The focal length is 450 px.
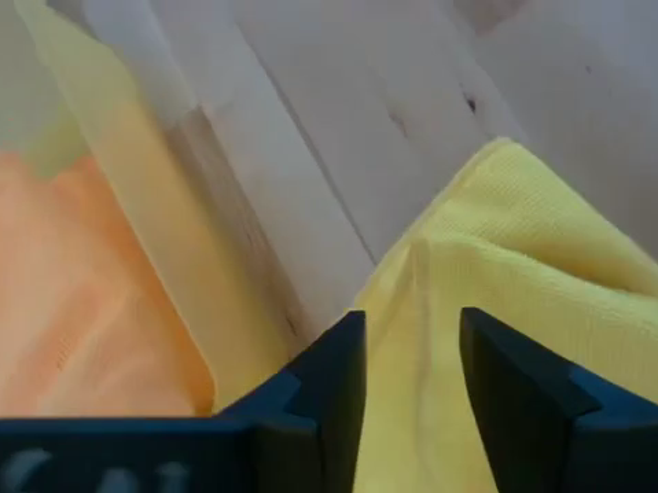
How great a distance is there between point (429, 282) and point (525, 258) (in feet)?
0.118

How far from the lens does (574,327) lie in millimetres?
142

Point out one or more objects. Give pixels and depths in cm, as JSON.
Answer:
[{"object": "yellow towel", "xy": [573, 290], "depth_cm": 14.4}]

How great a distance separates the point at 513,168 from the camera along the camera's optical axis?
16.6 centimetres

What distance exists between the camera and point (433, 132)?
202 millimetres

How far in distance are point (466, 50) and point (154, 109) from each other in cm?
18.4

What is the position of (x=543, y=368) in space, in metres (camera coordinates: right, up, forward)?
(0.035, -0.020, 0.069)

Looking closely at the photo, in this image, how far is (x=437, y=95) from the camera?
0.202 metres

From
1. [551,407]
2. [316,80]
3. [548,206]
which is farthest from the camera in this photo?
[316,80]

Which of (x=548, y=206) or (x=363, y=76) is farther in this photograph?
(x=363, y=76)

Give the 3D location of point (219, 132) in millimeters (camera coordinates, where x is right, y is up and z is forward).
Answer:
(-60, 64, 255)

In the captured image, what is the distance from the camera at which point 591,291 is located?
0.143m

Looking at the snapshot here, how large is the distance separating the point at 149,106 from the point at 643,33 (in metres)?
0.258

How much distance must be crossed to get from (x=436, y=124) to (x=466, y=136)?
0.015 metres

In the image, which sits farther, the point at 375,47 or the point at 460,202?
the point at 375,47

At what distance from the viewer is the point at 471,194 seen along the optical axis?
16.9cm

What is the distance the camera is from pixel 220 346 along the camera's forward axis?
179mm

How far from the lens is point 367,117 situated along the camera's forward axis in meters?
0.217
